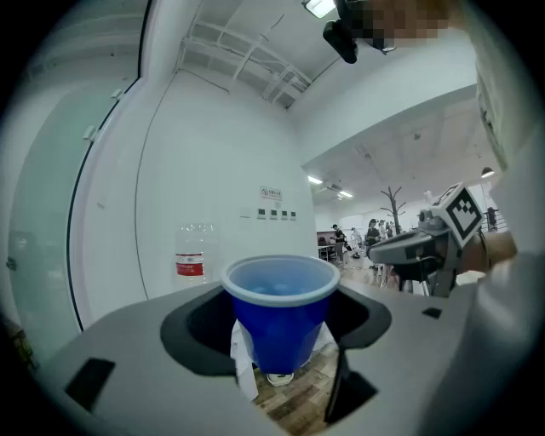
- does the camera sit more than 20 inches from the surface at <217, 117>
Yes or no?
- Yes.
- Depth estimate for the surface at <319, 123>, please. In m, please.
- 1.425 metres.
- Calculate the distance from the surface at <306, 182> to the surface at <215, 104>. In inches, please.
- 57.7 inches.
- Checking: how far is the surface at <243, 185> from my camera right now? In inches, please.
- 43.3 inches.
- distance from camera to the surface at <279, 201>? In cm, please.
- 131.5 centimetres.
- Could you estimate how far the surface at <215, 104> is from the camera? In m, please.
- 1.045 metres.
